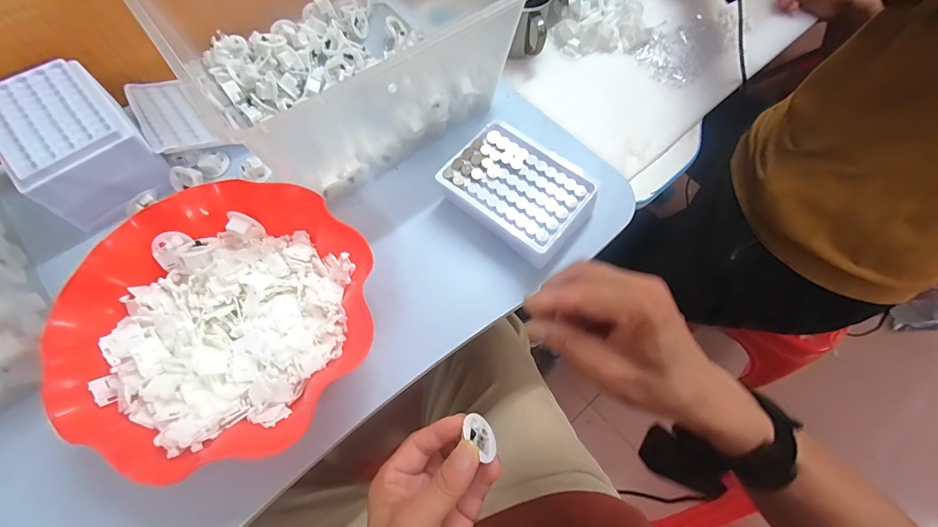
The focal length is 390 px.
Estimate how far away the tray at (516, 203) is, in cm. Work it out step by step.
Edges: (465, 145), (576, 231)
Real span ≈ 14.0 cm
Span in the image = √((576 − 465)² + (231 − 145)²) = 140 px
Distance = focal length × real span / span in the image = 390 × 14.0 / 140 = 39.0 cm
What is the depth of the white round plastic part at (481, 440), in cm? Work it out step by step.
Edges: (465, 416), (495, 458)
Real span ≈ 3.6 cm
Span in the image = √((495 − 465)² + (458 − 416)²) = 52 px
Distance = focal length × real span / span in the image = 390 × 3.6 / 52 = 27.0 cm
